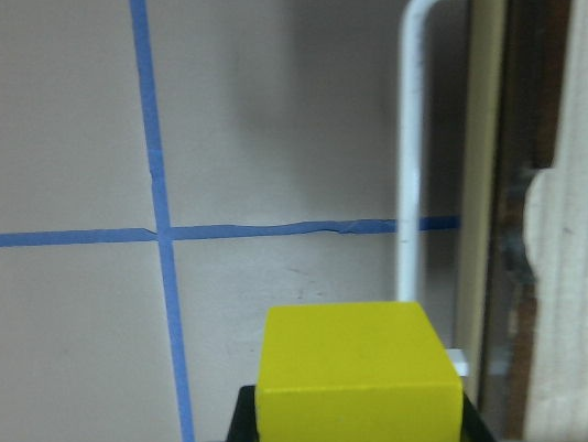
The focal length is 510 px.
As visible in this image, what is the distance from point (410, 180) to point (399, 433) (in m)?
0.11

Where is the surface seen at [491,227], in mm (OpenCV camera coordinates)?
(80, 3, 203)

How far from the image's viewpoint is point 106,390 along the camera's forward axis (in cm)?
40.5

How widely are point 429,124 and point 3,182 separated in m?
0.30

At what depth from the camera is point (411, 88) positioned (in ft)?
0.64

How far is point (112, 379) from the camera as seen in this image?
402 millimetres

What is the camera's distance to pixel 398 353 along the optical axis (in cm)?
13.3

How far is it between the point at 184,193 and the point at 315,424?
0.864 feet

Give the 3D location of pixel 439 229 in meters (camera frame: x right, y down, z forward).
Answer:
(0.108, 0.006, 0.373)

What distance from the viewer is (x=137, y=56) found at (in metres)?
0.34

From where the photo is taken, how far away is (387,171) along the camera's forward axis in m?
0.36

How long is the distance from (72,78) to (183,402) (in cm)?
25.5

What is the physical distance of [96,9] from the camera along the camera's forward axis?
1.076 feet

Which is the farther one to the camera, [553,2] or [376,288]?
[376,288]

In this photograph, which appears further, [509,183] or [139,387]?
[139,387]

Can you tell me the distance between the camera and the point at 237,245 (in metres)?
0.37

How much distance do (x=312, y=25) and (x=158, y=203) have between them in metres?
0.16

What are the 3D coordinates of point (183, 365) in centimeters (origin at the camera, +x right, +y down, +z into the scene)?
(-8.6, 11.3, 40.0)

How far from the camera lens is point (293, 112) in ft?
1.14

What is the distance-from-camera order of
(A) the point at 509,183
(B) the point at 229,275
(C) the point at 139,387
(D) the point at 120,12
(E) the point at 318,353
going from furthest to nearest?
(C) the point at 139,387, (B) the point at 229,275, (D) the point at 120,12, (A) the point at 509,183, (E) the point at 318,353

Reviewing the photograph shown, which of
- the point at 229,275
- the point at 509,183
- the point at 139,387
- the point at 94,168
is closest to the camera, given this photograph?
the point at 509,183

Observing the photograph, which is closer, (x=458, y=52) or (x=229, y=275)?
(x=458, y=52)

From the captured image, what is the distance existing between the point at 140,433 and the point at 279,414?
13.60 inches
